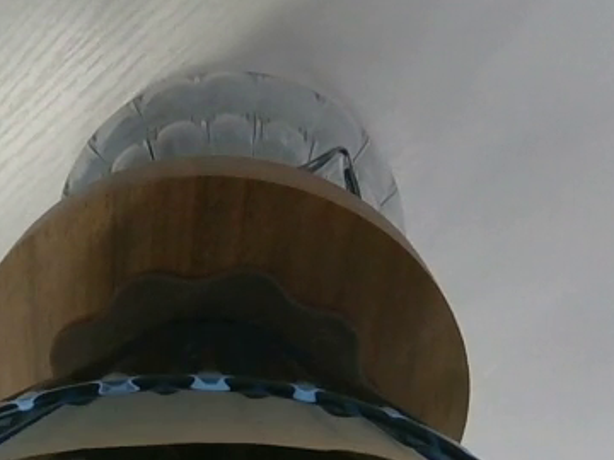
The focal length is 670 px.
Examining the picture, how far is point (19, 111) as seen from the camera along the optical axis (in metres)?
0.207

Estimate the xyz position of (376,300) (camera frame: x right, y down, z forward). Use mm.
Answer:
(12, 12, 117)

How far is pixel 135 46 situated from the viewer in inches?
8.02

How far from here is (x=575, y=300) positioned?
25.3 centimetres

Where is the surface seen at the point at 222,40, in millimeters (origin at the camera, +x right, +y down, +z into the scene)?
(-26, -59, 206)

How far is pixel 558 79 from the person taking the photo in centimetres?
22.1

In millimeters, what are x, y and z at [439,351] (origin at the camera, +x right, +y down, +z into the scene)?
(23, 22, 122)

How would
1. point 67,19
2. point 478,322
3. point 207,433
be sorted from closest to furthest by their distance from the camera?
point 207,433 → point 67,19 → point 478,322

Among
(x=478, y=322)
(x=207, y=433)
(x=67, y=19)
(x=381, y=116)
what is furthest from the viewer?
(x=478, y=322)

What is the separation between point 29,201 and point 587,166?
188 millimetres

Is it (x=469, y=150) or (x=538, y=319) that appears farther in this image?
(x=538, y=319)

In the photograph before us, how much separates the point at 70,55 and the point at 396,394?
0.147 metres

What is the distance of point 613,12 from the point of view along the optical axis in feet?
0.705

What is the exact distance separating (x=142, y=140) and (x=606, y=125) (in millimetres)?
149

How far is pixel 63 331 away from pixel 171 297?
21 mm

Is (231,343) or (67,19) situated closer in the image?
(231,343)

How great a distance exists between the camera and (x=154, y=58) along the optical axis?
20.6cm

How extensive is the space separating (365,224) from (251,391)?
0.039 m

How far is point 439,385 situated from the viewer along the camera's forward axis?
0.411 feet

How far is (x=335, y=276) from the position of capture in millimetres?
114

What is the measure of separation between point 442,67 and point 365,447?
0.163 meters

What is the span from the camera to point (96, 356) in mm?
111

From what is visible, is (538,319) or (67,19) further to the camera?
(538,319)
